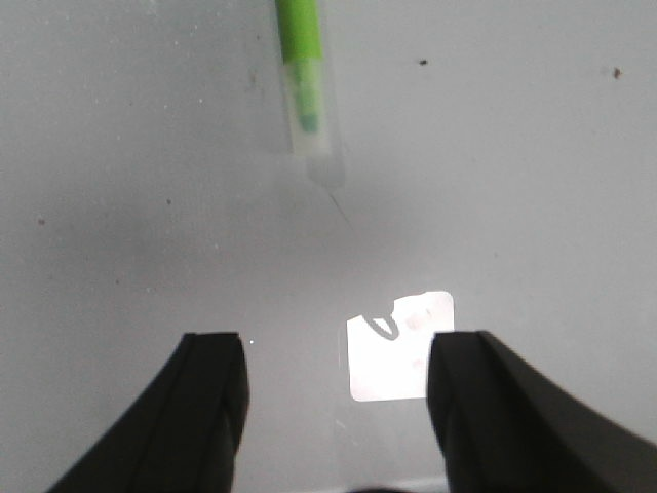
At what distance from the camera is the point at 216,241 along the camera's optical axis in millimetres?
212

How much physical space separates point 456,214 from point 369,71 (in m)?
0.070

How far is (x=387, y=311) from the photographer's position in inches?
8.55

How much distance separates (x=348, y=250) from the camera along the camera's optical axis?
0.215 m

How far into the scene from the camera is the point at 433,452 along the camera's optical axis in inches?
8.72

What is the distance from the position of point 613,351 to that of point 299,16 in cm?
19.5

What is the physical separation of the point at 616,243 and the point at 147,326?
203 millimetres

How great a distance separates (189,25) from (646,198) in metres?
0.205

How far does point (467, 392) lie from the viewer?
0.091 metres

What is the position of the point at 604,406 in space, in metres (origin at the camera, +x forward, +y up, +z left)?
(0.224, -0.075, -0.122)

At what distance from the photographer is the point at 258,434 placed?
0.714 feet

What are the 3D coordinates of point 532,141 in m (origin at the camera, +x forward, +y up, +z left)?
(0.215, 0.040, -0.088)

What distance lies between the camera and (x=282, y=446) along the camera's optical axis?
218 mm

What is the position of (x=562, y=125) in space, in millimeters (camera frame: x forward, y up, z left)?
(215, 46, -100)

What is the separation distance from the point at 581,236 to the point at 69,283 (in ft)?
0.712

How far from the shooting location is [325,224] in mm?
214

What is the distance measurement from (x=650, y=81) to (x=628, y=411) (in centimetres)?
14.3

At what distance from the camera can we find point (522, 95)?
214 mm
